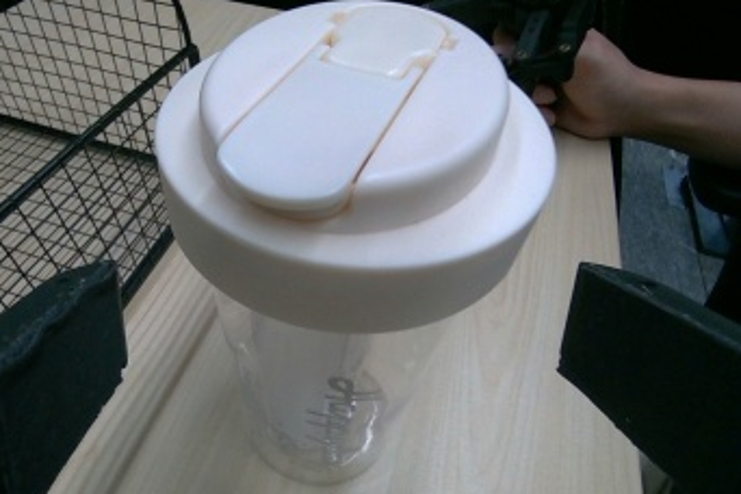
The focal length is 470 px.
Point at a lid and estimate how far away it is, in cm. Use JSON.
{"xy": [356, 157], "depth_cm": 7.8}
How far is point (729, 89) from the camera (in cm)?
32.7
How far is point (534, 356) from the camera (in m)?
0.25
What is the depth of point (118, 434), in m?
0.22
